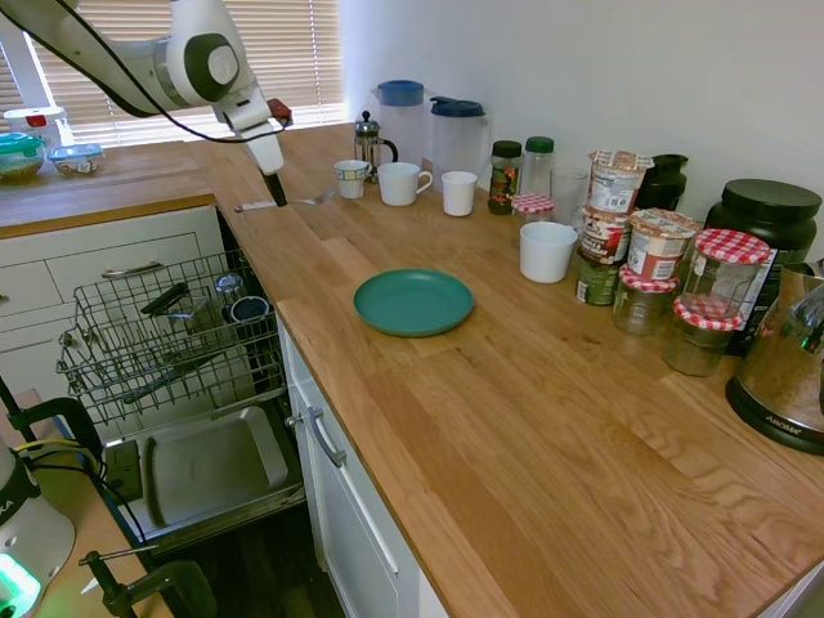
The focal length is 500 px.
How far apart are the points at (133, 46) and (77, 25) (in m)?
0.076
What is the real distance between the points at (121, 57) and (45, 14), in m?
0.174
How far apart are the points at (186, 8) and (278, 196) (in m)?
0.326
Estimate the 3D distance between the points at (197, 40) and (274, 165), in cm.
20.2
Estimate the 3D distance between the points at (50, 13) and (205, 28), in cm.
22.2
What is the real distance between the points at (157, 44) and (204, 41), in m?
0.062
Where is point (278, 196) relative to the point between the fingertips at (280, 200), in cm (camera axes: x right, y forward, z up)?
0.2, -1.8, 0.3
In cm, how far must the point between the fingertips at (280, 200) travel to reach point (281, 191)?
2.7
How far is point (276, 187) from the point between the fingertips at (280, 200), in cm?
3.7
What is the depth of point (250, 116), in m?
0.767
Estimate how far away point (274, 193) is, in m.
0.927
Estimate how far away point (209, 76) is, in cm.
68.2
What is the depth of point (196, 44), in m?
0.666
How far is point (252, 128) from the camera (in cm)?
78.0
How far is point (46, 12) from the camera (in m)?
0.510
